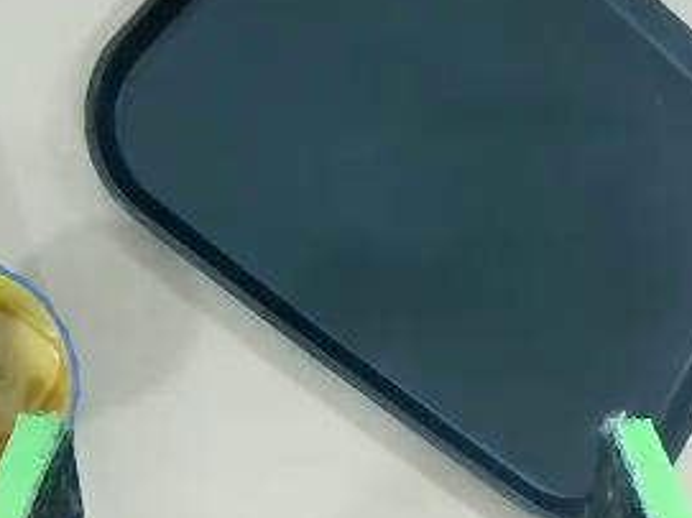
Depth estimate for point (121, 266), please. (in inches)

16.0in

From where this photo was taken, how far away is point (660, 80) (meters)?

0.485m

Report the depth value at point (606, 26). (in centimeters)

47.9cm

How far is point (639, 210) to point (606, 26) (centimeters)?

10.2cm

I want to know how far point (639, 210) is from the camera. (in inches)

18.6in

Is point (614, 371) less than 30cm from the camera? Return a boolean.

false

